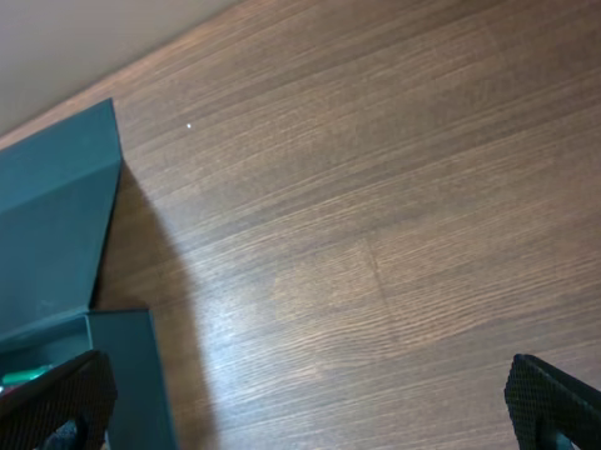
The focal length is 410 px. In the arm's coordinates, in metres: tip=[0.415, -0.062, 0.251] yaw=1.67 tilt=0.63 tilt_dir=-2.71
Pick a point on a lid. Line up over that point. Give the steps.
Lid: pixel (24, 283)
Where the gripper would land: (385, 313)
Error right in the image ≈ -0.333 m
Error up in the image ≈ 0.024 m
Image right, in the arm's axes = (cos(yaw), sin(yaw)) = (cos(1.67), sin(1.67)) = (-0.099, 0.995)
Image up, in the arm's axes = (-sin(yaw), cos(yaw)) = (-0.995, -0.099)
Move = error right × image right + error up × image up = -0.333 × (-0.099, 0.995) + 0.024 × (-0.995, -0.099) = (0.009, -0.334) m
Goal = tip + move = (0.415, -0.062) + (0.009, -0.334) = (0.424, -0.396) m
Length of the move = √(0.009² + (-0.334)²) = 0.334 m
Already lined up (within 0.02 m)? 0.334 ≥ 0.02, so no
